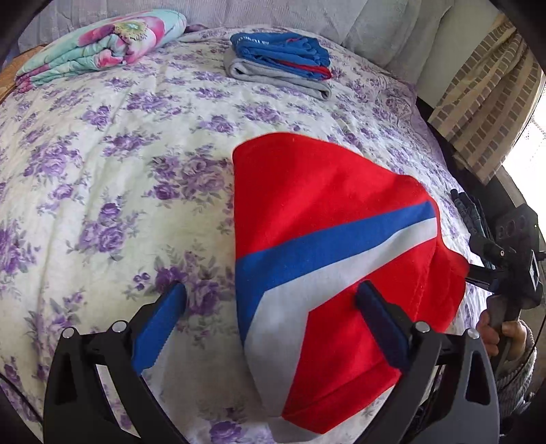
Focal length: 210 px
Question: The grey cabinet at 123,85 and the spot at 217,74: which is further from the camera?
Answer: No grey cabinet visible

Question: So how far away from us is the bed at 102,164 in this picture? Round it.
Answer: About 0.14 metres

